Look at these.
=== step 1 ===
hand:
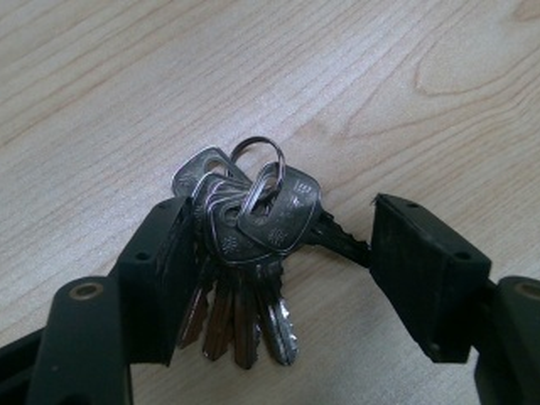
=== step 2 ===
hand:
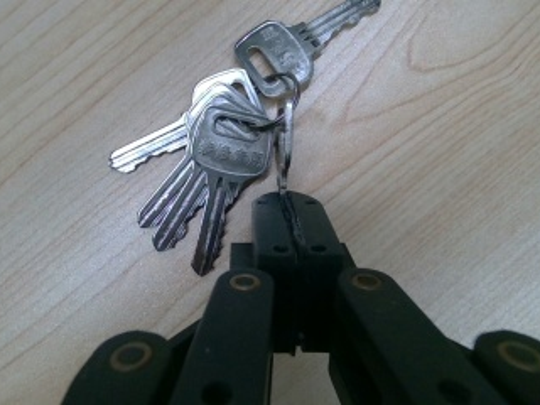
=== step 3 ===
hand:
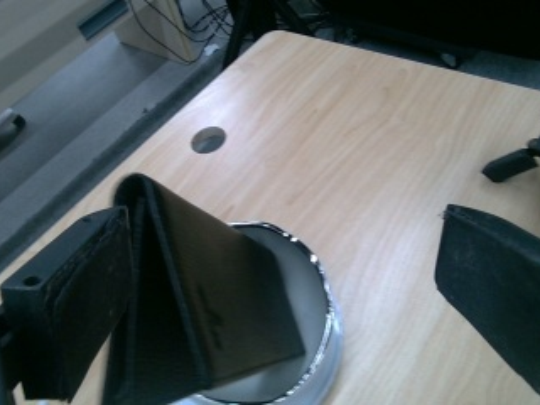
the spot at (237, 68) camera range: 22.3in
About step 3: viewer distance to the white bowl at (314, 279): 10.7in
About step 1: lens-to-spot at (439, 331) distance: 2.8in
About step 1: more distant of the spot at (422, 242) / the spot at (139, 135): the spot at (139, 135)
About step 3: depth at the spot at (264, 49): 22.9in
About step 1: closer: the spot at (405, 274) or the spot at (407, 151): the spot at (405, 274)
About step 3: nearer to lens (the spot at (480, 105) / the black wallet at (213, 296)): the black wallet at (213, 296)
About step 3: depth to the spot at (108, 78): 64.9in
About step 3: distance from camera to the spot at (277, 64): 21.8in
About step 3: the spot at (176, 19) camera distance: 55.7in
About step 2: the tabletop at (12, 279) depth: 4.3in
